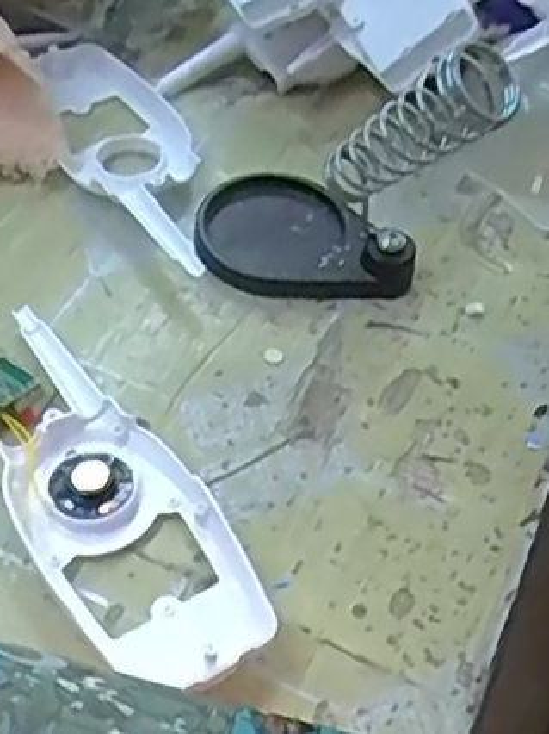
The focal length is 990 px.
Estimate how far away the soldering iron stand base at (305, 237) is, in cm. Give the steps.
Edges: (194, 240), (416, 247)
True span ≈ 9.5 cm
Span in pixels = √((416 - 194)² + (247 - 240)²) = 222 px
Depth = focal length · true span / span in pixels = 990 · 9.5 / 222 = 42.4 cm
